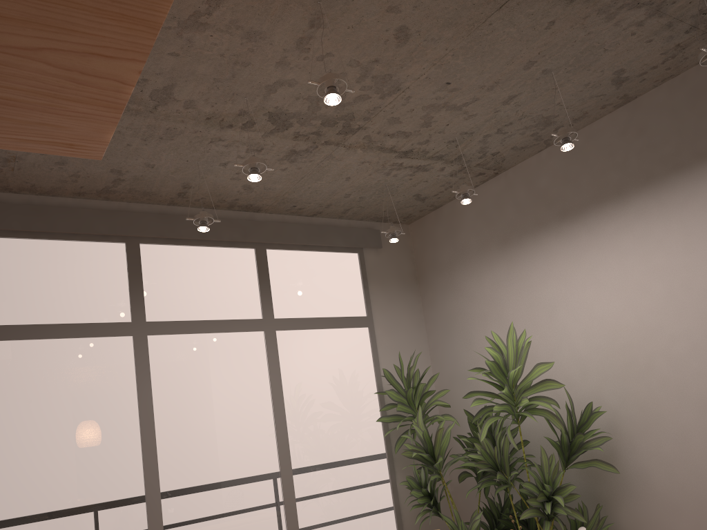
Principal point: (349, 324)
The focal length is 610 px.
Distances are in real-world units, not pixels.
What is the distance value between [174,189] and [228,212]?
616 mm

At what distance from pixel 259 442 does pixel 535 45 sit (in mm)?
3244

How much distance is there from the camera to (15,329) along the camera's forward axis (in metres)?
3.93

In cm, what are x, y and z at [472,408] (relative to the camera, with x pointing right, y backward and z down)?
(107, -529, 74)

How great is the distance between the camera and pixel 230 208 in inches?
193

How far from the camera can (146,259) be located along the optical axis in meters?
4.49

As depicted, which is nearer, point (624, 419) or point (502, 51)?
point (502, 51)

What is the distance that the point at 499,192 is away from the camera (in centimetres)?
496

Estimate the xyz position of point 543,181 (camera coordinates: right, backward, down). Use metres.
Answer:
(1.46, -4.60, -1.07)

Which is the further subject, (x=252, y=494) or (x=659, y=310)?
(x=252, y=494)

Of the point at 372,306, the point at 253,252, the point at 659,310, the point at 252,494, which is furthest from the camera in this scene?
the point at 372,306

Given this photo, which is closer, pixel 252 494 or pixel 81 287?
pixel 81 287

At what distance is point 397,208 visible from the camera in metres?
5.45

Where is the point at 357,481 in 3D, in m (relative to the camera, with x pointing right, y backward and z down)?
(0.07, -5.05, 1.30)

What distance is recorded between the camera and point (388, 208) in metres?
5.42

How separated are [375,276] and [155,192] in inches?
82.9

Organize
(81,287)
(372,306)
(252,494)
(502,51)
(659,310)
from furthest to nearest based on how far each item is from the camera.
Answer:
(372,306) → (252,494) → (81,287) → (659,310) → (502,51)

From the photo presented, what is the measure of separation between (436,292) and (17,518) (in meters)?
3.73

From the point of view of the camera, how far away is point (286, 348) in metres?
4.95

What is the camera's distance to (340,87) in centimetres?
335

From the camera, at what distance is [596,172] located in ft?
13.8

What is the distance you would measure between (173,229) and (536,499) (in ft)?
10.4

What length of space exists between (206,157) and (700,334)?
3262mm
